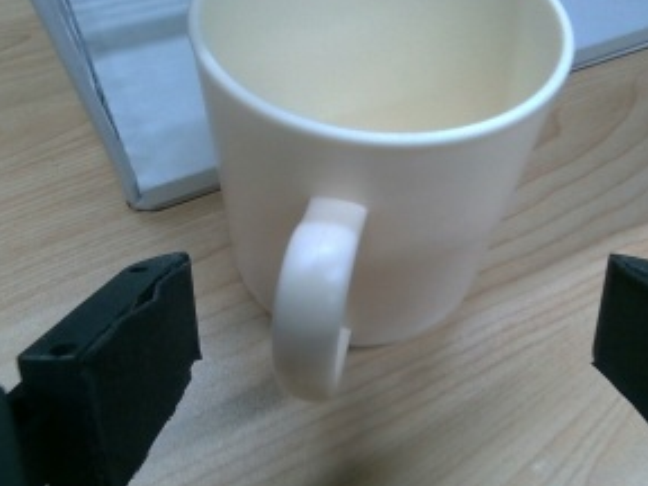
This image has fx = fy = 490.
Relative to the camera, is the mug located at (x=376, y=149) nearer than pixel (x=273, y=244)?
Answer:
yes
What's the camera depth reading for pixel (x=97, y=232)?
Answer:
About 18.0 cm.
Which one is deeper in the image, pixel (x=237, y=212) or pixel (x=19, y=109)?
Answer:
Pixel (x=19, y=109).
Let me know the depth of pixel (x=127, y=109).
Answer:
Roughly 19.3 cm from the viewpoint.
